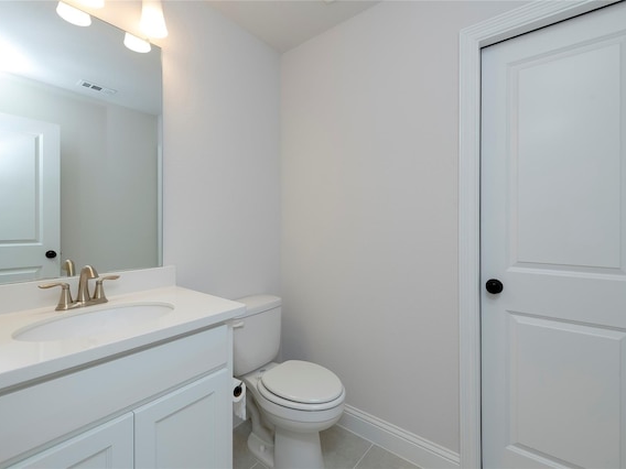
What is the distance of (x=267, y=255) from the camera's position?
194 centimetres

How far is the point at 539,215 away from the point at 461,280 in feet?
1.32

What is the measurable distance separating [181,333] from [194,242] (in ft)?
2.38

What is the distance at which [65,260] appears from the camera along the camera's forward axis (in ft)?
3.68

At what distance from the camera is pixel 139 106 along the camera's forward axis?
1344 mm

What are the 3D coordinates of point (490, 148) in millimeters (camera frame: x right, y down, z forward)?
(786, -382, 1310)

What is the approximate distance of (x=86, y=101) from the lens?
1.20 m

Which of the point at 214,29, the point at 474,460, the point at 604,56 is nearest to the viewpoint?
the point at 604,56

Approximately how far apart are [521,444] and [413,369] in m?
0.49

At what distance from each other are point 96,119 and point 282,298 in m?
1.41

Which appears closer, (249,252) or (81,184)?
(81,184)

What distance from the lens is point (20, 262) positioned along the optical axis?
1040 mm

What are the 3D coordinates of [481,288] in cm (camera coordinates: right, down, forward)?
(77, 25, 135)

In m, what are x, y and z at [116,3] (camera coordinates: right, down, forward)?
(-0.85, -1.00, 1.26)

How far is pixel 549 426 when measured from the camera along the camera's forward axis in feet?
3.94

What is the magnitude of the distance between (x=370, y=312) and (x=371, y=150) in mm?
876

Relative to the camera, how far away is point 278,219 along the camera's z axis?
201cm

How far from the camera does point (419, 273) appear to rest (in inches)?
56.9

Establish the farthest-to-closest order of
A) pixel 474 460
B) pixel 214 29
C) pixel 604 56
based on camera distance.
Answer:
pixel 214 29
pixel 474 460
pixel 604 56

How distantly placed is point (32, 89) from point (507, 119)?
6.14 ft

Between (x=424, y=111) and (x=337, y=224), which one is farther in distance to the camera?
(x=337, y=224)

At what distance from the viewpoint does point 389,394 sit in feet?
5.09
